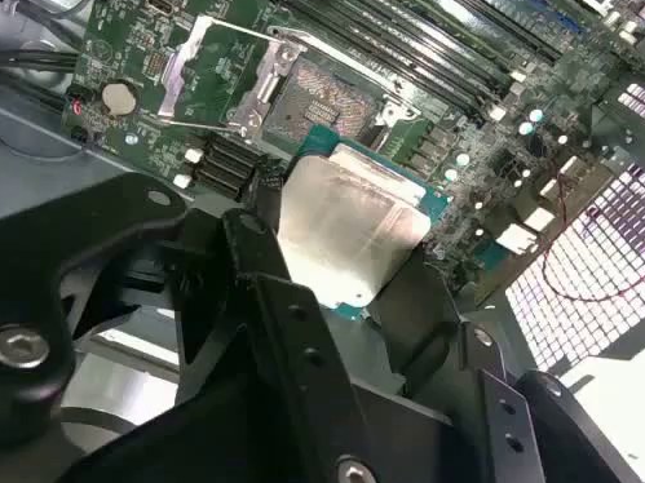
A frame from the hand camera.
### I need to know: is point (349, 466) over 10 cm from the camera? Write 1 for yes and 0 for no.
0

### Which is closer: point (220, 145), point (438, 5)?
point (438, 5)

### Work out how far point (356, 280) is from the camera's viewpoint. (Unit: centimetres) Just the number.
14.8

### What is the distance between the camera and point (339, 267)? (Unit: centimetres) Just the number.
14.6

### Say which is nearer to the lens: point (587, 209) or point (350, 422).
point (350, 422)

